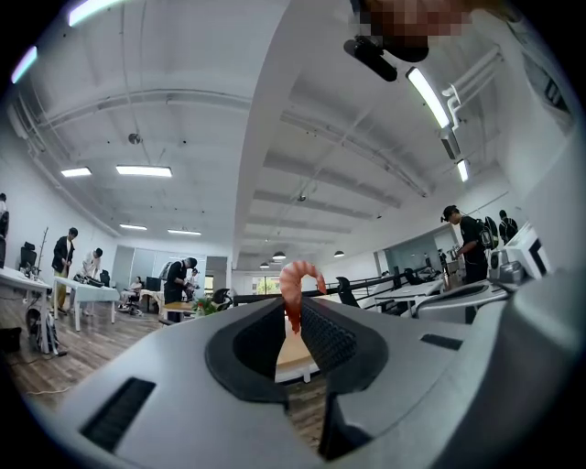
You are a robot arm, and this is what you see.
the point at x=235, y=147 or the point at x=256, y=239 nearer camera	The point at x=235, y=147.
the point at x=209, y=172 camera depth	3.00 m.
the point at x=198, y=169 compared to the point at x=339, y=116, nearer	The point at x=339, y=116.
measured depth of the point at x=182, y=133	1.90 m.
